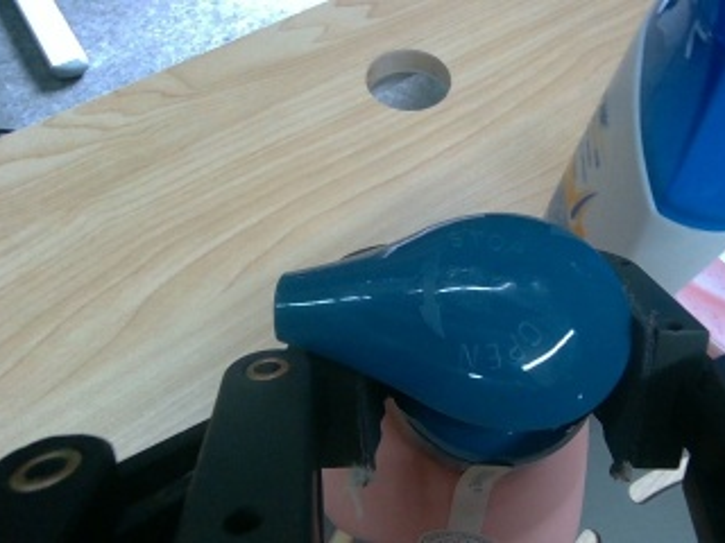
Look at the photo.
Would the glossy blue teardrop cap at x=474, y=313 make it through a 7 centimeters-wide passage? Answer yes or no.
yes

what depth is the glossy blue teardrop cap at x=474, y=313 at
7.6 centimeters

